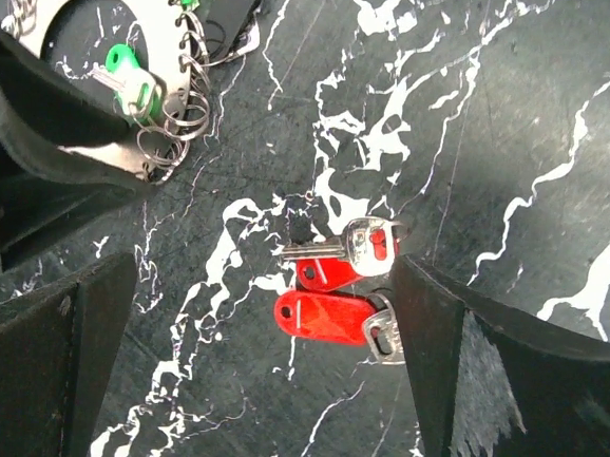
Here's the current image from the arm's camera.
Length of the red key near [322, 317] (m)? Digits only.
0.041
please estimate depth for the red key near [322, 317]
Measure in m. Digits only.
0.208
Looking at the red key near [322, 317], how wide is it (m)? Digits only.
0.022
